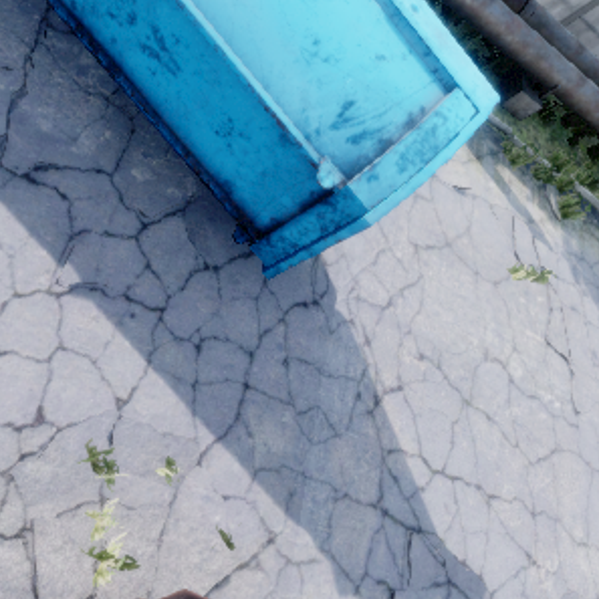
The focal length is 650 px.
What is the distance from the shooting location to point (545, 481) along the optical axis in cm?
871

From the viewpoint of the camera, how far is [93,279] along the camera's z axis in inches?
227

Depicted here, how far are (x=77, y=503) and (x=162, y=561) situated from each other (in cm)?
85

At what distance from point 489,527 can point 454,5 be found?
7.39 meters

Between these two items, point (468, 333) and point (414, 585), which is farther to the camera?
point (468, 333)

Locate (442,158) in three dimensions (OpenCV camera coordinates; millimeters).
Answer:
(1132, -1129, 4933)

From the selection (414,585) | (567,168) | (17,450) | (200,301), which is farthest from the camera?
(567,168)

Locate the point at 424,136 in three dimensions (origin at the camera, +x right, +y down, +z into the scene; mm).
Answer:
(990, -1304, 4915)

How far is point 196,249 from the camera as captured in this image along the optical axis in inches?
258

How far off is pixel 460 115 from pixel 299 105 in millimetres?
1328

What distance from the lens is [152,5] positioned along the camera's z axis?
4970 mm

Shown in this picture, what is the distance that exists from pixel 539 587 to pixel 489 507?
1.08 metres

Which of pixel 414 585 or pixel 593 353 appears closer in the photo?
pixel 414 585

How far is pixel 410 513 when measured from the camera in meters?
7.23

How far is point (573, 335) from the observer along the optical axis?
10.1 meters

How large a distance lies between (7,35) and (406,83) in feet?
12.6

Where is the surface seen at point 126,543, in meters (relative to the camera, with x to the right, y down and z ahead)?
(-1.34, 1.84, 5.42)

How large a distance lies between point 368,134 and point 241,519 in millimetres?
3539

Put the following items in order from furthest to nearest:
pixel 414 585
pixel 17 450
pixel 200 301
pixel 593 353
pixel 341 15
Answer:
pixel 593 353
pixel 414 585
pixel 200 301
pixel 17 450
pixel 341 15

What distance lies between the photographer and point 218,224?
6796mm

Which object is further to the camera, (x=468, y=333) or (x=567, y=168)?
(x=567, y=168)

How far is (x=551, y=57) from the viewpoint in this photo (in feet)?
33.5

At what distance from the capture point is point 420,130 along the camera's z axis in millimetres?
4904
